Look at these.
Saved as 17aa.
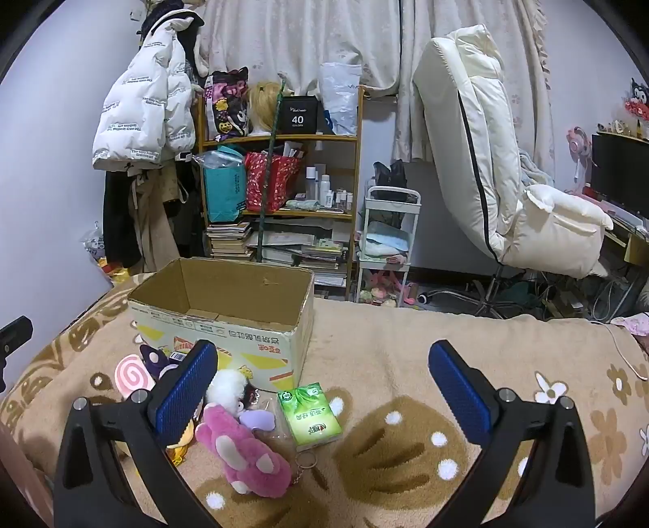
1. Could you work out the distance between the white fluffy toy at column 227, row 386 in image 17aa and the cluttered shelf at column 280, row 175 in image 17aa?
883 millimetres.
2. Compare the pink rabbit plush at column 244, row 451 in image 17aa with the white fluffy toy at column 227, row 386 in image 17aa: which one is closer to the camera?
The pink rabbit plush.
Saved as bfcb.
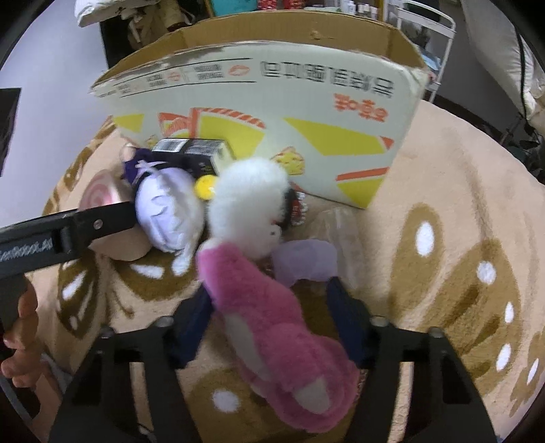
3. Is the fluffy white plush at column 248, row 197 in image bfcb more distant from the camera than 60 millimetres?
Yes.
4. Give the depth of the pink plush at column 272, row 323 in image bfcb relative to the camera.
84 millimetres.
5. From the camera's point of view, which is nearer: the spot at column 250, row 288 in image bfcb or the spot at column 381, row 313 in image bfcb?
The spot at column 250, row 288 in image bfcb.
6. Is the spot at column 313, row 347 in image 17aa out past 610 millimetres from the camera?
No.
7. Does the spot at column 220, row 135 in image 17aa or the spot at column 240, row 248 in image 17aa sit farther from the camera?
The spot at column 240, row 248 in image 17aa.
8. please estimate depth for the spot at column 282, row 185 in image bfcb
114 millimetres.
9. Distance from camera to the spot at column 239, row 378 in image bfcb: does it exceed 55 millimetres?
Yes.
